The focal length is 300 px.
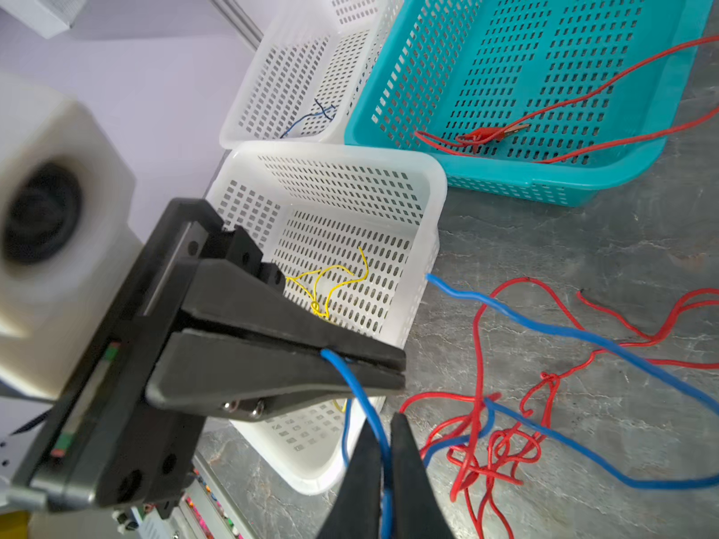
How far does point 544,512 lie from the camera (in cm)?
22.4

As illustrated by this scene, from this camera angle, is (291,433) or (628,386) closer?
(628,386)

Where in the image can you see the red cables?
(499, 448)

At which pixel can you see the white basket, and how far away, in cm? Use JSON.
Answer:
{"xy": [434, 187], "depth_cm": 23.4}

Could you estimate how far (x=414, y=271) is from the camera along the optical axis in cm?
22.2

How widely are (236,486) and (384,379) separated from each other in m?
0.393

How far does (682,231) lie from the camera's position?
22.0 cm

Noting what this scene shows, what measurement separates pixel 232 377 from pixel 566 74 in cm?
40.9

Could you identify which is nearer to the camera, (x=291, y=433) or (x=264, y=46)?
(x=291, y=433)

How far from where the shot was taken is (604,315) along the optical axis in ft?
0.768

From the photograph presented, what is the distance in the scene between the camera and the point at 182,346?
0.101 meters

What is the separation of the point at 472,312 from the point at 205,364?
0.253 meters

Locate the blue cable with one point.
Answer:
(555,329)

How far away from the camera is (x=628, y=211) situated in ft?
0.799

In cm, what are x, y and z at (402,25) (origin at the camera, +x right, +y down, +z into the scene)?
(4.9, -25.3, 32.4)

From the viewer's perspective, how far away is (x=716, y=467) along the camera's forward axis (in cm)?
18.0

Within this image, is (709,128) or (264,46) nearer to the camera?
(709,128)

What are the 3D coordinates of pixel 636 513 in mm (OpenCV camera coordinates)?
(189, 156, 196)

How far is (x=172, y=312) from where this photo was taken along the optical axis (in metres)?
0.107

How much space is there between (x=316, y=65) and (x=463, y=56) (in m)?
0.301
